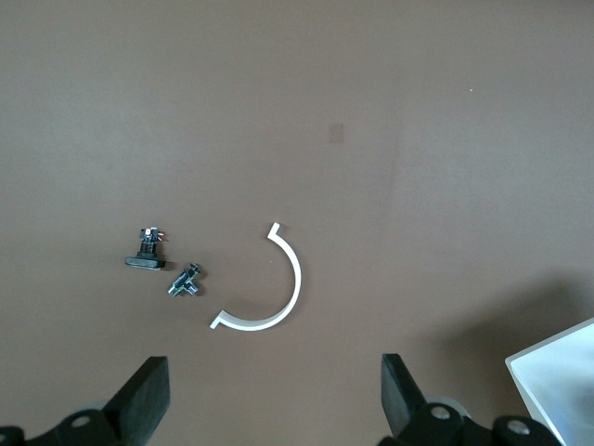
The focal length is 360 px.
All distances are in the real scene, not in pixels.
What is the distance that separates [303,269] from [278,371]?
0.17 m

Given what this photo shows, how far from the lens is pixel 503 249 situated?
557 millimetres

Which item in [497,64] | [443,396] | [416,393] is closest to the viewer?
[416,393]

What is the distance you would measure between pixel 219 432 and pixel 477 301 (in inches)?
18.62

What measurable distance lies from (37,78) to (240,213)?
38.1 cm

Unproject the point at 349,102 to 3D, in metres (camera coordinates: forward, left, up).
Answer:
(0.547, -0.075, 0.189)

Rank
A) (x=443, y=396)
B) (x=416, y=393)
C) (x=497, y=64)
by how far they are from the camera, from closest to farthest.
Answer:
(x=416, y=393) < (x=497, y=64) < (x=443, y=396)

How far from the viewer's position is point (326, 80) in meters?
0.55

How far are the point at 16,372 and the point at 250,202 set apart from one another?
0.49m

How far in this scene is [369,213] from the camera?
56.0cm

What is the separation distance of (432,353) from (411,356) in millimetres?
33

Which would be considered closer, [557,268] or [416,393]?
[416,393]

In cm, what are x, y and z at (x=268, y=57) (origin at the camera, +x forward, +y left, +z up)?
(54.5, 4.7, 25.8)

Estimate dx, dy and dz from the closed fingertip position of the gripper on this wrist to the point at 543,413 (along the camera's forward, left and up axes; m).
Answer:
(0.228, -0.278, -0.143)

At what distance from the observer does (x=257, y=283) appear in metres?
0.57

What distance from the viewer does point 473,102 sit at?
21.30 inches

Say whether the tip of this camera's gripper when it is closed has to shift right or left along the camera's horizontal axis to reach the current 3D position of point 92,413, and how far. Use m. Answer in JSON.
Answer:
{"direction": "left", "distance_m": 0.052}

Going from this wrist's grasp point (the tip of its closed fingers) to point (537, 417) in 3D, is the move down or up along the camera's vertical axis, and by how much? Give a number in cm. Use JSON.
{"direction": "down", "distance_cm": 15.5}

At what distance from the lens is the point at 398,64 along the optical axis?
0.54m

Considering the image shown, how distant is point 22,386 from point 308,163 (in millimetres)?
603

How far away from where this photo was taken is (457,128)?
0.55 metres

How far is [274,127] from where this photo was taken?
0.55m

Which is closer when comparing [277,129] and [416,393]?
[416,393]

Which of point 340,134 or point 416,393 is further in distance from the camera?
point 340,134

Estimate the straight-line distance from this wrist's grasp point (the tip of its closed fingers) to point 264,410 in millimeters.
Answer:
491

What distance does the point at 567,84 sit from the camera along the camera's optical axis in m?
0.53

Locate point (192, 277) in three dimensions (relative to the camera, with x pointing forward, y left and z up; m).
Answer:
(0.565, 0.169, -0.079)
